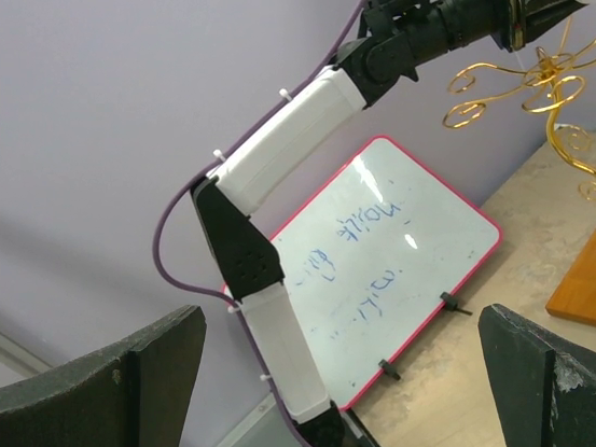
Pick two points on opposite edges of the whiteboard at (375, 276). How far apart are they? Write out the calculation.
True size ≈ 29.3 cm
Edge pixels: (300, 208), (425, 322)
Size in the image = √((425 − 300)² + (322 − 208)²) = 169 px
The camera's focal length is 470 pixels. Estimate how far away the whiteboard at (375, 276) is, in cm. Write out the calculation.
Depth = focal length × true size ÷ size in the image = 470 × 29.3 ÷ 169 = 81.5 cm
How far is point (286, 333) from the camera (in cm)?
54.7
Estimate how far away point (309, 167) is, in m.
0.84
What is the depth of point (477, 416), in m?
0.63
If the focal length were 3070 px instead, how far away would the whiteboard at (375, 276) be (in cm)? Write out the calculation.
Depth = focal length × true size ÷ size in the image = 3070 × 29.3 ÷ 169 = 532.3 cm
